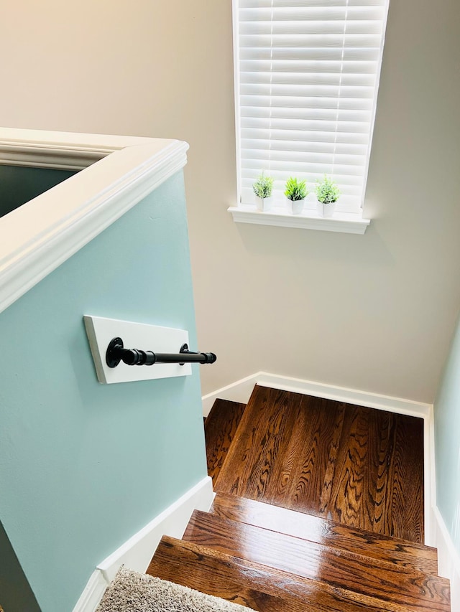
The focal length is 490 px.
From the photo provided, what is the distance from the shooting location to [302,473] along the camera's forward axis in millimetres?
2510

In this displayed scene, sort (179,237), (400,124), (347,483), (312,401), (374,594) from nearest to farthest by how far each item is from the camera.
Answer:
(179,237), (374,594), (400,124), (347,483), (312,401)

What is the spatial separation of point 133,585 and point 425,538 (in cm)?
145

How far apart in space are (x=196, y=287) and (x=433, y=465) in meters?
1.56

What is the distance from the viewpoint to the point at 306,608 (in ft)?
4.78

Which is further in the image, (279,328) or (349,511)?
(279,328)

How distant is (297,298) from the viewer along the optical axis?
269cm

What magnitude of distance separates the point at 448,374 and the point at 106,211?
1.95 meters

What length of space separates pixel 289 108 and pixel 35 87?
1.32 m

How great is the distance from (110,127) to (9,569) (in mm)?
2147

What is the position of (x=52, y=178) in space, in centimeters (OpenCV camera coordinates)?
(-51, -36, 140)

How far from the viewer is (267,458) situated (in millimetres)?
2600

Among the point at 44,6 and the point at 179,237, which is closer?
the point at 179,237

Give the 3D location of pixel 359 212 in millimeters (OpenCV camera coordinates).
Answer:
(615, -449, 2350)

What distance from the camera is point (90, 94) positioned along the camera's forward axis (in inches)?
97.2

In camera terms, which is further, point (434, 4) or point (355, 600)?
point (434, 4)

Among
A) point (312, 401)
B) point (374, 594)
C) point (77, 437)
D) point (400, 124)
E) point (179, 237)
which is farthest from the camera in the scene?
point (312, 401)

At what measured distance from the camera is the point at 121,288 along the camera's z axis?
1156mm

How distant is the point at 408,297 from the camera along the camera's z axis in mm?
2467

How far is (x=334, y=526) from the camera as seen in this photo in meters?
2.13

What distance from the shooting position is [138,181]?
1113 millimetres

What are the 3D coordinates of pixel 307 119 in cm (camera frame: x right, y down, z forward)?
(35, -85, 223)

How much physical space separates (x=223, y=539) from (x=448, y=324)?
1.49 metres
